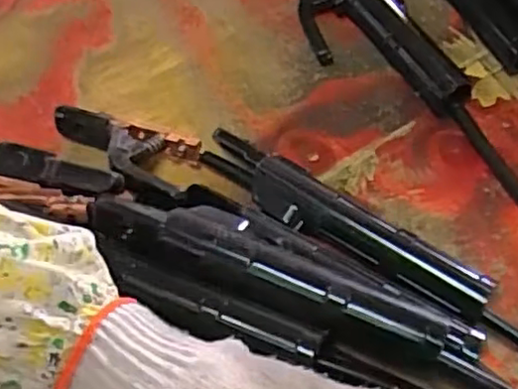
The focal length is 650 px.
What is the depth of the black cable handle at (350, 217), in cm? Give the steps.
Edge pixels: (216, 142), (493, 294)
Physical span ≈ 18.6 cm
Apparent span = √((493 - 216)² + (294 - 142)²) = 316 px
Distance = focal length · physical span / apparent span = 650 · 18.6 / 316 = 38.3 cm
